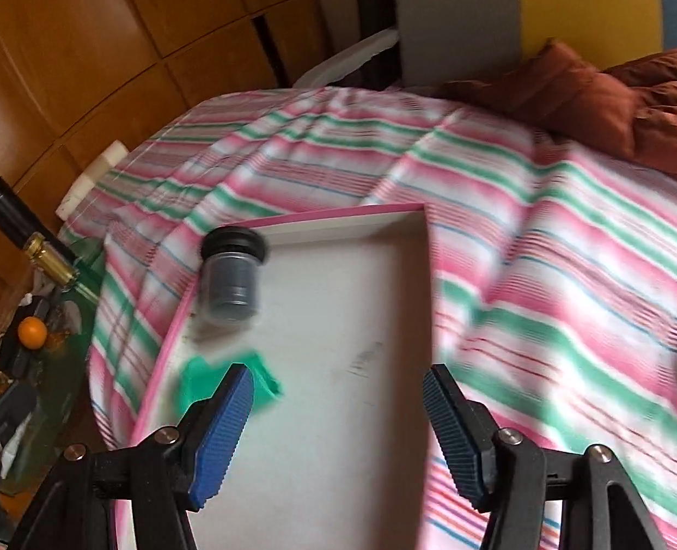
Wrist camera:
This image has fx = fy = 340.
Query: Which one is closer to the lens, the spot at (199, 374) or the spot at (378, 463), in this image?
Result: The spot at (378, 463).
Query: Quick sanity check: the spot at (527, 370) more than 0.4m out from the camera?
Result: No.
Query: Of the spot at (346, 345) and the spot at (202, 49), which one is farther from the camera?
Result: The spot at (202, 49).
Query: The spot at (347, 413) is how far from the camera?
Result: About 0.189m.
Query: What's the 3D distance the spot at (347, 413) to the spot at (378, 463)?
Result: About 0.036m.
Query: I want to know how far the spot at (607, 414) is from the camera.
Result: About 0.140m.
